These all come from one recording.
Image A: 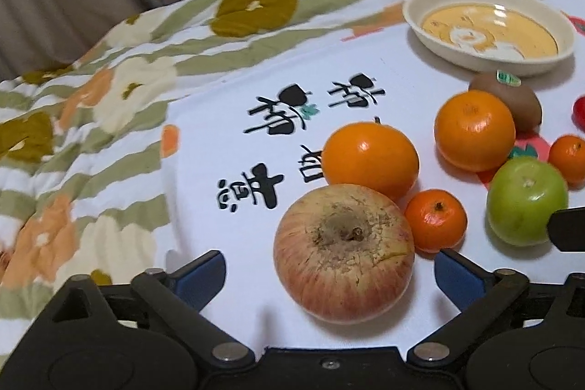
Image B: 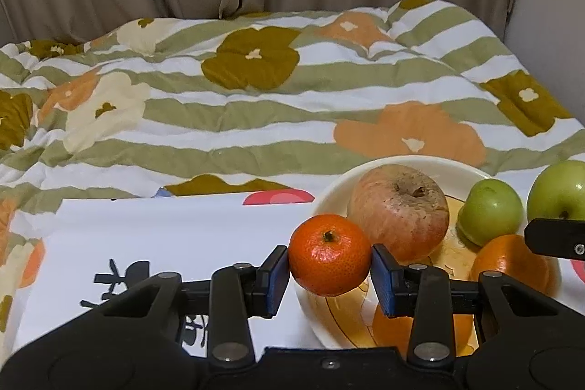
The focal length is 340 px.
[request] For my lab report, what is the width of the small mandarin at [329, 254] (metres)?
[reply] around 0.035 meters
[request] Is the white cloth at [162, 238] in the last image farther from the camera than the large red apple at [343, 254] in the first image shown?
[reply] yep
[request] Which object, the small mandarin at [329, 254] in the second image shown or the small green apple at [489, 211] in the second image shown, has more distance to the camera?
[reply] the small green apple
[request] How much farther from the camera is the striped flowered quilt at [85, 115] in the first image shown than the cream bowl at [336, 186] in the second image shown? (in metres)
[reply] 0.462 meters
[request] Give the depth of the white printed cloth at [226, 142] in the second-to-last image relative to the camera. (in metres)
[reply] around 0.298 meters
